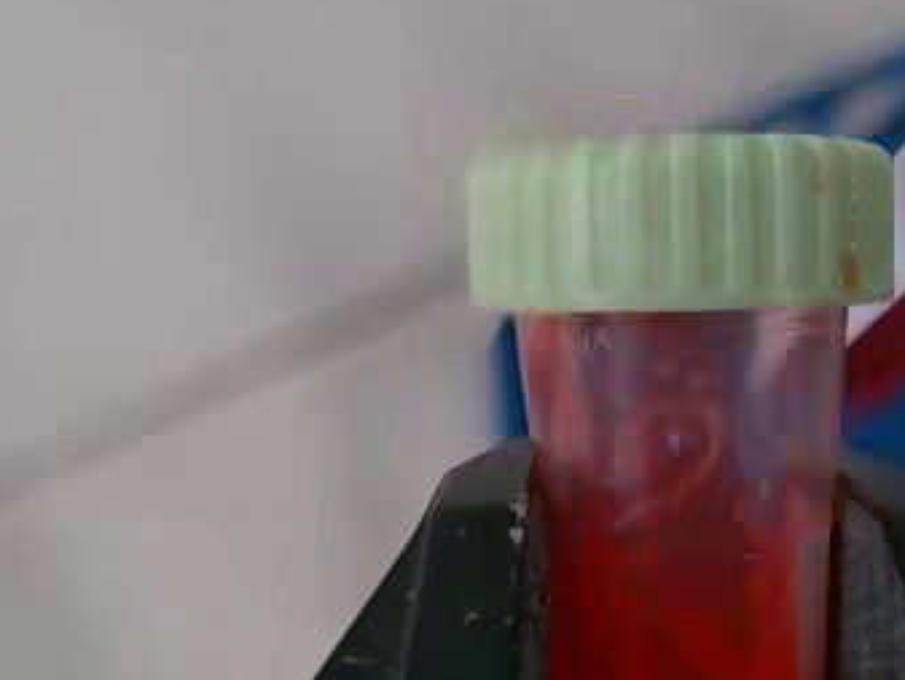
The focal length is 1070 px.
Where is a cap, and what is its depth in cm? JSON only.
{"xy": [683, 221], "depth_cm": 7.6}
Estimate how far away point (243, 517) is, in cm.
19.5
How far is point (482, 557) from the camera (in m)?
0.077
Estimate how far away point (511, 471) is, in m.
0.090
